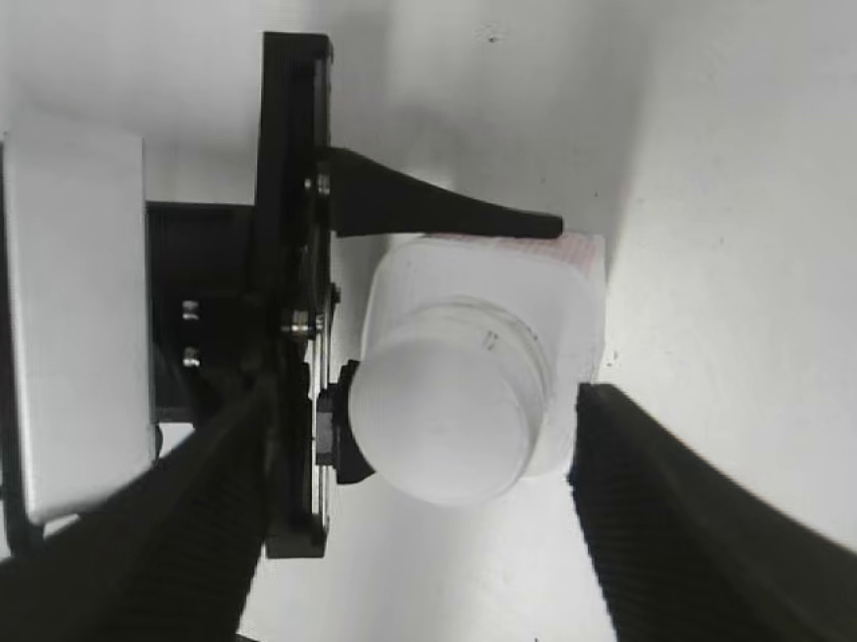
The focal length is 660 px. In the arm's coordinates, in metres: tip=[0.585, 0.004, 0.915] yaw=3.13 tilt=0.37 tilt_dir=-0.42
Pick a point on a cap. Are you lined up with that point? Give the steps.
Cap: pixel (442, 421)
Spot straight below the gripper: (444, 406)
Offset right in the picture ≈ 0.000 m
Offset up in the picture ≈ -0.003 m
Picture right, in the arm's axes = (cos(yaw), sin(yaw)) = (cos(3.13), sin(3.13)) = (-1.000, 0.012)
Picture up, in the arm's axes = (-sin(yaw), cos(yaw)) = (-0.012, -1.000)
Move = offset right * picture right + offset up * picture up = 0.000 * (-1.000, 0.012) + (-0.003) * (-0.012, -1.000) = (0.000, 0.003) m
Target = tip + move = (0.585, 0.004) + (0.000, 0.003) = (0.585, 0.007) m
Length of the move = sqrt(0.000^2 + 0.003^2) = 0.003 m
Lined up (within 0.02 m)? 0.003 < 0.02, so yes
